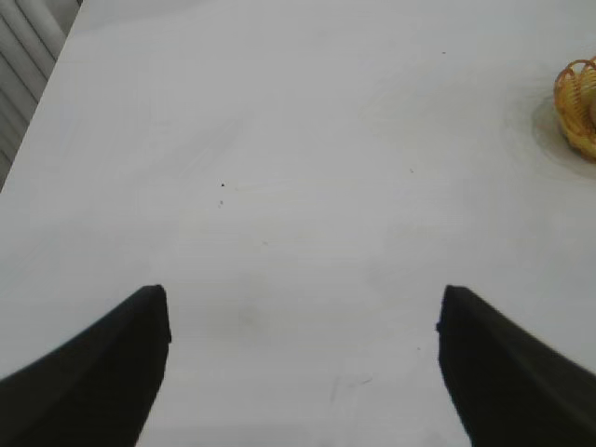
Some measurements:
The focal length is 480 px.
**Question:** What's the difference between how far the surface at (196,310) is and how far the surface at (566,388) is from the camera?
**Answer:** Looks like 29.1 centimeters.

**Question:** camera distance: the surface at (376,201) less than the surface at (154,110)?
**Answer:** yes

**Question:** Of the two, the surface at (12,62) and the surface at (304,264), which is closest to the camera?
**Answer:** The nearer one is the surface at (304,264).

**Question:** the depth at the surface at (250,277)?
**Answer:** Approximately 38.2 centimeters.

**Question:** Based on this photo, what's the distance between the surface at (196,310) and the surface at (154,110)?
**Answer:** Roughly 23.0 centimeters in a straight line.

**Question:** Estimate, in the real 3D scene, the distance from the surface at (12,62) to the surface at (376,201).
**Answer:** It's about 52.8 centimeters.

